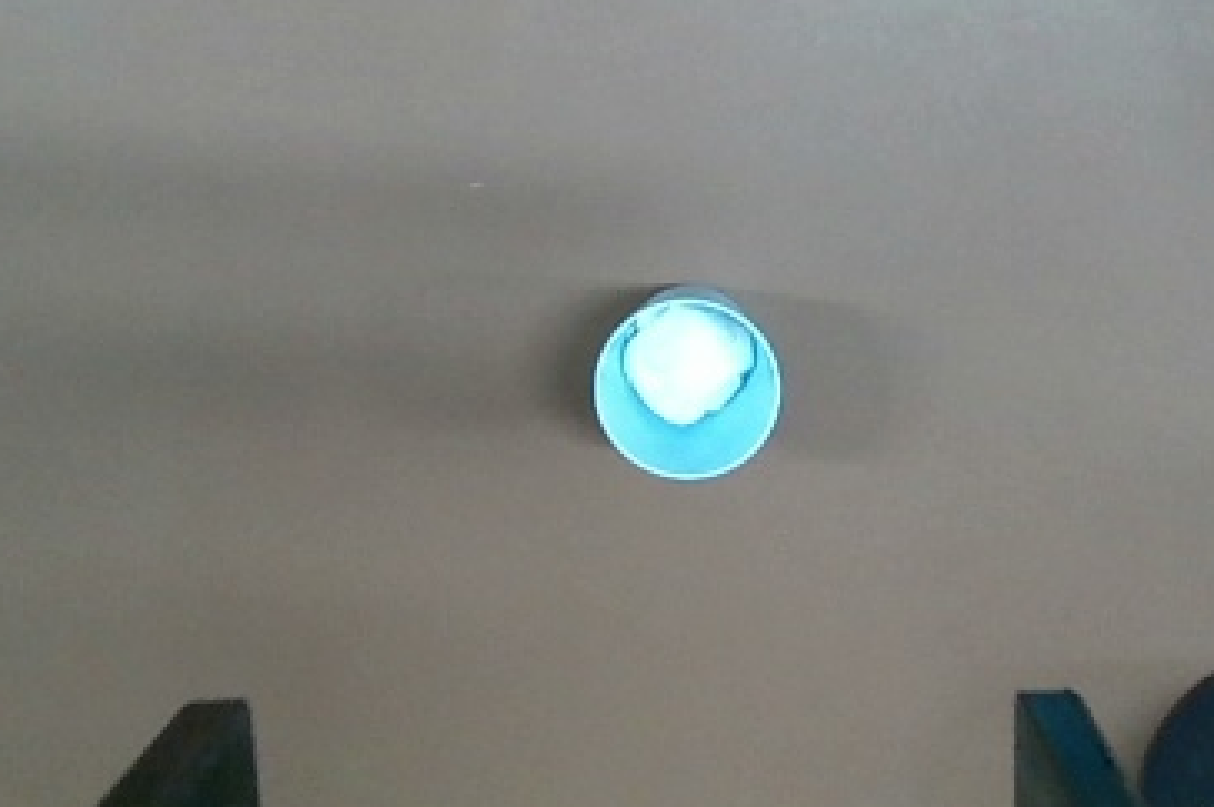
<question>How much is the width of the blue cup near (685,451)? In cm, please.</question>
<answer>8.3 centimeters</answer>
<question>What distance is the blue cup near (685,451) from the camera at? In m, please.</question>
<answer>0.589 meters</answer>
